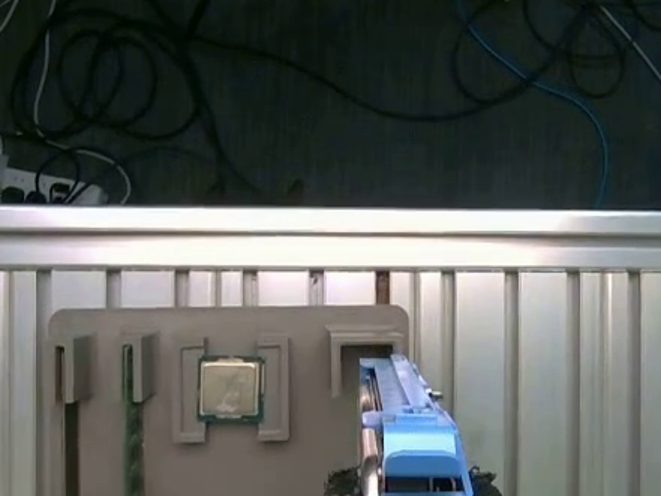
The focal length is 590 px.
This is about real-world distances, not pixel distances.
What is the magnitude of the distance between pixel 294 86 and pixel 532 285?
917 mm

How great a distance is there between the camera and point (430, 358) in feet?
1.160

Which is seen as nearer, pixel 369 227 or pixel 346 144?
pixel 369 227

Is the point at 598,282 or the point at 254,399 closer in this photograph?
the point at 254,399

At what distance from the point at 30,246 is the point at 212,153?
2.776 feet

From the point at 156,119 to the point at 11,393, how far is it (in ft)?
2.994

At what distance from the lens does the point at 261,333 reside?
0.343 meters

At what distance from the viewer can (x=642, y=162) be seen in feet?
3.907

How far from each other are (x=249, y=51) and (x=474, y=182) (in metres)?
0.512

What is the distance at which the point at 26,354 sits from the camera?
0.351 metres

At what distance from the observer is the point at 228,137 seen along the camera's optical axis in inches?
46.53

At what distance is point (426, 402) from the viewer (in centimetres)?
18.5

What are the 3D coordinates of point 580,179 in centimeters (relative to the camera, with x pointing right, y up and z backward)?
(51.3, 14.1, -118.7)

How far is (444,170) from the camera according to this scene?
3.880 feet

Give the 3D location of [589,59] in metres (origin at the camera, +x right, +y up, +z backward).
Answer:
(0.535, 0.389, -1.199)

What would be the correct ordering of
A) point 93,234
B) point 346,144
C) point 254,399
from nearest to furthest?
point 254,399 → point 93,234 → point 346,144

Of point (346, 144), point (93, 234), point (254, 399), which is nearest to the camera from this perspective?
point (254, 399)

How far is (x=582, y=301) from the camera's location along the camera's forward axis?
1.170ft

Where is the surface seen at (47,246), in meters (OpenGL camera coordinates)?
(-0.164, 0.001, -0.356)

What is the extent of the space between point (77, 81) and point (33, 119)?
0.363 ft

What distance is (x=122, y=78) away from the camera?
1.191 metres

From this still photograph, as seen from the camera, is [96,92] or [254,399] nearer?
[254,399]
